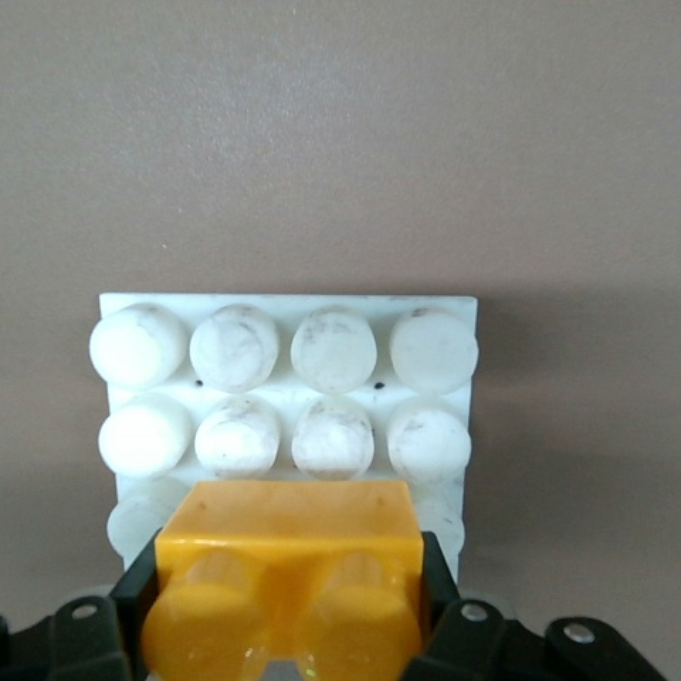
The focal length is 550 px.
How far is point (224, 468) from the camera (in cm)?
18.2
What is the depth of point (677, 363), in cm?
19.7
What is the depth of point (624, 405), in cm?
20.1
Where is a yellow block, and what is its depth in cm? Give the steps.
Position in the image: (277, 571)
Edge pixels: (159, 580), (419, 580)
Apparent size = 419 - 159 = 260 px
True size: about 6.1 cm
Depth = focal length * true size / apparent size = 550 * 6.1 / 260 = 12.9 cm
